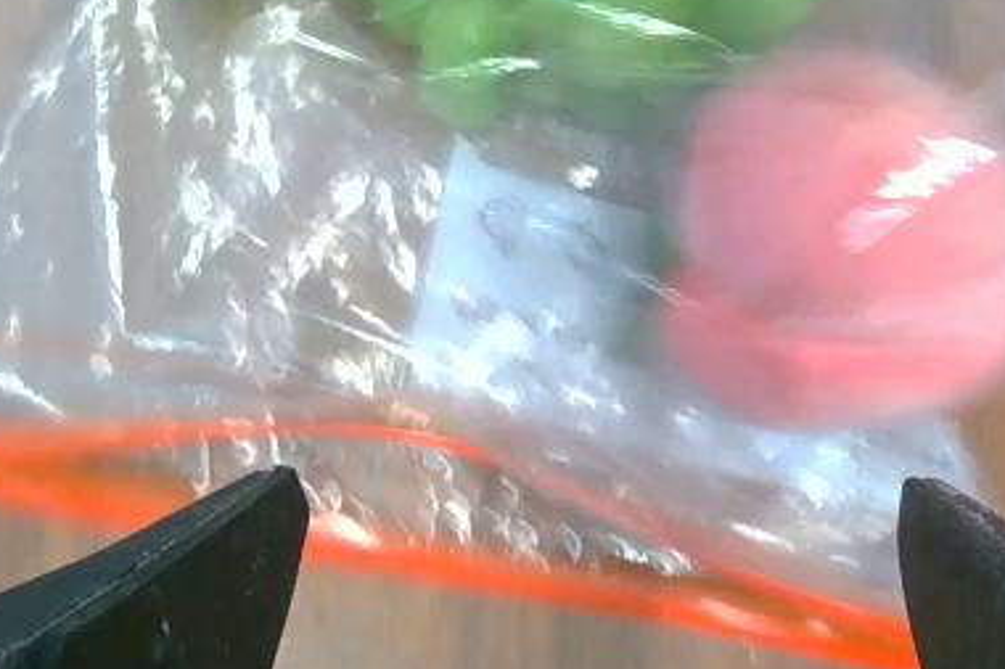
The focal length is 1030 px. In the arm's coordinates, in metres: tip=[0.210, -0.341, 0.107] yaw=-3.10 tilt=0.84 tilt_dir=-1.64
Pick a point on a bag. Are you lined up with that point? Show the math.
Bag: at (551, 120)
Going straight down, the gripper lands at: (567, 436)
Offset right in the image ~ -0.004 m
Offset up in the image ~ 0.068 m
Image right, in the arm's axes = (cos(yaw), sin(yaw)) = (cos(-3.10), sin(-3.10)) = (-0.999, -0.042)
Image up, in the arm's axes = (-sin(yaw), cos(yaw)) = (0.042, -0.999)
Move = offset right * image right + offset up * image up = -0.004 * (-0.999, -0.042) + 0.068 * (0.042, -0.999) = (0.007, -0.068) m
New position = tip + move = (0.210, -0.341) + (0.007, -0.068) = (0.217, -0.409) m
Length of the move = sqrt(0.007**2 + (-0.068)**2) = 0.068 m
Lined up (within 0.02 m)? 0.068 >= 0.02, so no
